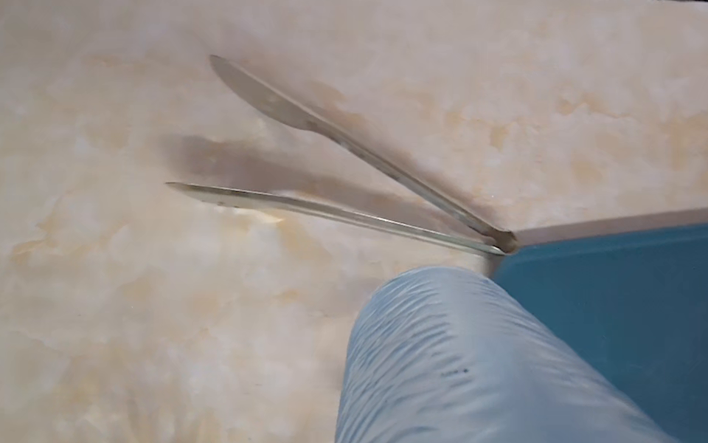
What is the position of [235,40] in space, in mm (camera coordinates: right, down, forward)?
(-89, -122, 378)

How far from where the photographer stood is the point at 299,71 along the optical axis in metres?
0.380

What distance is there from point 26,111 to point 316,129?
201 mm

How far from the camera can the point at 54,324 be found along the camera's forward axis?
30.6 cm

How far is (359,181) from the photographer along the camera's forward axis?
0.366 metres

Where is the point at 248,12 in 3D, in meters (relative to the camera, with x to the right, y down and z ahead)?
(-0.080, -0.143, 0.385)

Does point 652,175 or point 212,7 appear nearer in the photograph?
point 212,7

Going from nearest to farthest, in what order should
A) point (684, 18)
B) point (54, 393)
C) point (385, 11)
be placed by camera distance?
1. point (54, 393)
2. point (385, 11)
3. point (684, 18)

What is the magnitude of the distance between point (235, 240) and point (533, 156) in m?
0.231

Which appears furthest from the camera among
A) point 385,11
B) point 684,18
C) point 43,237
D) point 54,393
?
point 684,18

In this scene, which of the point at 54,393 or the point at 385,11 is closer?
the point at 54,393

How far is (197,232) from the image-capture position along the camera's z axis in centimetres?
33.8

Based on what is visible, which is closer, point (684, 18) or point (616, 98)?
point (616, 98)

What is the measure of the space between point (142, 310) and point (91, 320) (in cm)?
3.4

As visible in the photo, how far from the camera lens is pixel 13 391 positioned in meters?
0.292

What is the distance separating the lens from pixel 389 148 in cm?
37.7

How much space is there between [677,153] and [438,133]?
19.3 cm

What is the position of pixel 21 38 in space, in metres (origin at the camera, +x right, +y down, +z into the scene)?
(-0.236, -0.119, 0.351)

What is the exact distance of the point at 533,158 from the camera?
15.57 inches

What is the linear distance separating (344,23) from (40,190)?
24.6cm

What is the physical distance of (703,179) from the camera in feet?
1.366

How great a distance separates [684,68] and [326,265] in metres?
0.330

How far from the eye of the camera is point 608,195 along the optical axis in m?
0.399
